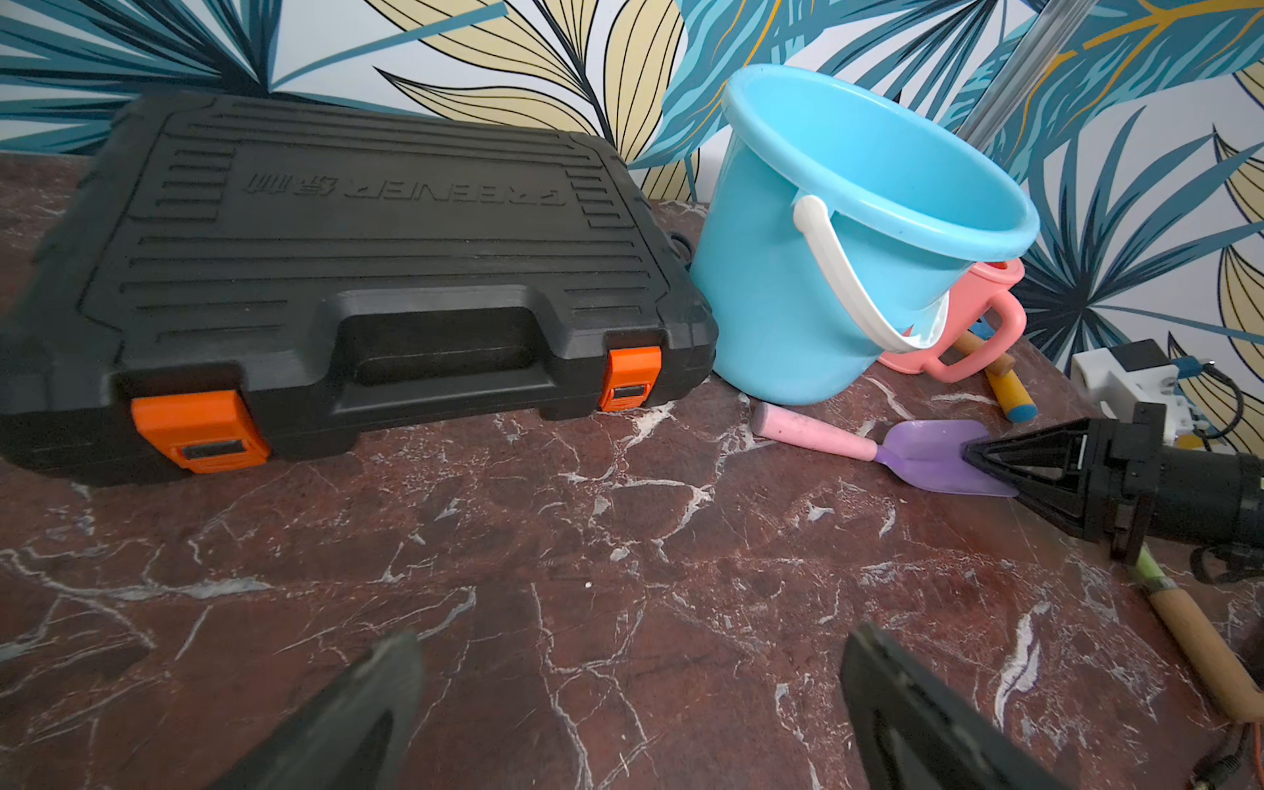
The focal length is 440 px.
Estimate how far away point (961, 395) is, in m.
0.467
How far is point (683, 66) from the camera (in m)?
0.490
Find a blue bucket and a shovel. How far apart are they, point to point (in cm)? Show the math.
Blue bucket: pixel (858, 207), depth ≈ 22.7 cm
Shovel: pixel (919, 451), depth ≈ 37.1 cm
Offset in the image plane ≈ 18.4 cm
Depth offset = 37.1 - 22.7 = 14.4 cm
Total distance = √(offset in the image plane² + depth offset²) = √(18.4² + 14.4²) = 23.4 cm
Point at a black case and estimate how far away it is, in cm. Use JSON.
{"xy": [375, 270], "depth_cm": 25.9}
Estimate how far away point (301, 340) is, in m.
0.219
